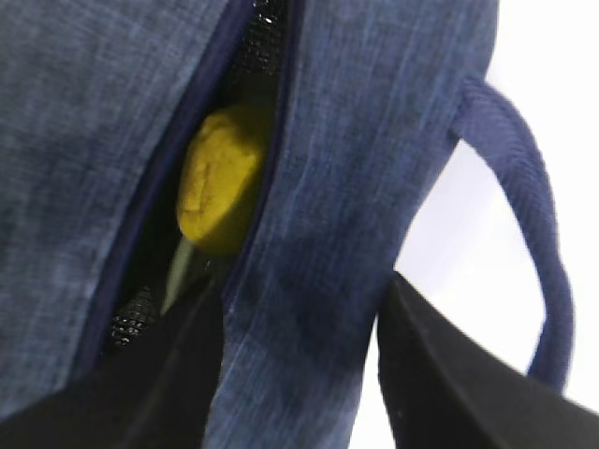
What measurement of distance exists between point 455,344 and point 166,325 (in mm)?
55

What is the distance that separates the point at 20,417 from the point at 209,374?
4.6cm

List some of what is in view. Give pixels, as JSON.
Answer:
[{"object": "yellow lemon", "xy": [221, 183]}]

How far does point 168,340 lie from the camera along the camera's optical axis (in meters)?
0.08

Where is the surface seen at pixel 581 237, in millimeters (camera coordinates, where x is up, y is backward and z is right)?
(-18, -290, 175)

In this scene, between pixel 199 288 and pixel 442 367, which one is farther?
pixel 199 288

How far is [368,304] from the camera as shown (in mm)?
119

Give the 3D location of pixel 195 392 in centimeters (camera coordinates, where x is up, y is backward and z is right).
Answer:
(-3.7, -9.2, -2.1)

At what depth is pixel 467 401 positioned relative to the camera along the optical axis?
0.217ft

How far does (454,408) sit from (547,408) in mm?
13

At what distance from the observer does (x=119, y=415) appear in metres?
0.06

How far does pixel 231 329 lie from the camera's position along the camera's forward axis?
12.0cm

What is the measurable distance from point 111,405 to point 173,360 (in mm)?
15

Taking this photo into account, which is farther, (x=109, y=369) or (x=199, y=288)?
(x=199, y=288)

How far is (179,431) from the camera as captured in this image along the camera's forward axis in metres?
0.08

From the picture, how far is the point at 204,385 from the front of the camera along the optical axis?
3.95 inches

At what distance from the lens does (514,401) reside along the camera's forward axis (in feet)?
0.22
